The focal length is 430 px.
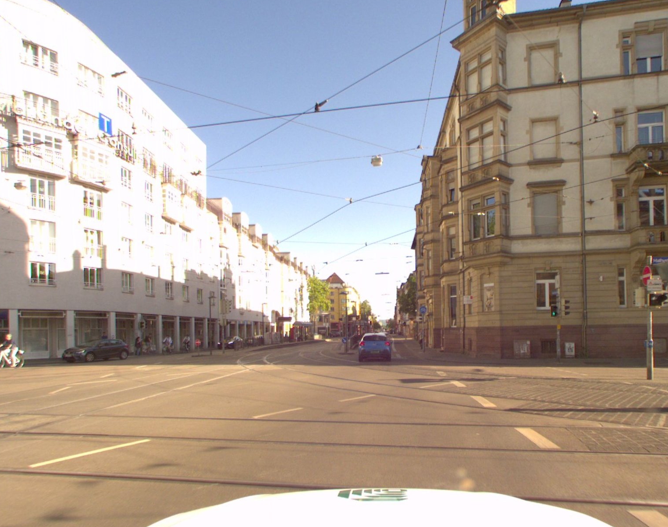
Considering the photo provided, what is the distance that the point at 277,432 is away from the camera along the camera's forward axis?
7.11 m

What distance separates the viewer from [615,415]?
740 cm

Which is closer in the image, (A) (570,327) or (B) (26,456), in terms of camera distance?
(B) (26,456)

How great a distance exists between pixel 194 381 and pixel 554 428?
39.5 ft

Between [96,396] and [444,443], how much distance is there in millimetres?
10302

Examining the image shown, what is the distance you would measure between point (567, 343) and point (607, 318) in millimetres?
2327

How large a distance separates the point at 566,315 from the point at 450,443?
18.2 metres

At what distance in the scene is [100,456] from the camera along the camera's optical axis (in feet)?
20.1

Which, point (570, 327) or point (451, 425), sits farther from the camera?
point (570, 327)

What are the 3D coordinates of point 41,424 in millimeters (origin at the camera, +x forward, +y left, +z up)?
(8623, 5813, -3214)

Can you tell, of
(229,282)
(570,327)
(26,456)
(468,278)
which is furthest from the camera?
(229,282)

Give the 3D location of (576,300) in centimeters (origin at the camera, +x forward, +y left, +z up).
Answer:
(2098, -1258, -190)

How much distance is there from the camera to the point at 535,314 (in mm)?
20884

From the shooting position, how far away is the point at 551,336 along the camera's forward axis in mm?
20956

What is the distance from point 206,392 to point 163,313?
33368mm

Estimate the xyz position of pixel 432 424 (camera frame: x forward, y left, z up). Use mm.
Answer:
(7183, -1786, -2860)

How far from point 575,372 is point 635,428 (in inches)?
382

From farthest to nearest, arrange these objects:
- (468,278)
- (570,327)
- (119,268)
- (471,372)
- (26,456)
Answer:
(119,268) → (468,278) → (570,327) → (471,372) → (26,456)

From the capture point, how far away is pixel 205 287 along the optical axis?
49.7 m

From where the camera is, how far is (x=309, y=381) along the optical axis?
45.9 feet

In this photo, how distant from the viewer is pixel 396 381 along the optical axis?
13323mm

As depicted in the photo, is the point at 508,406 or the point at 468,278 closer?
the point at 508,406

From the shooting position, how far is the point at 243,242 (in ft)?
202
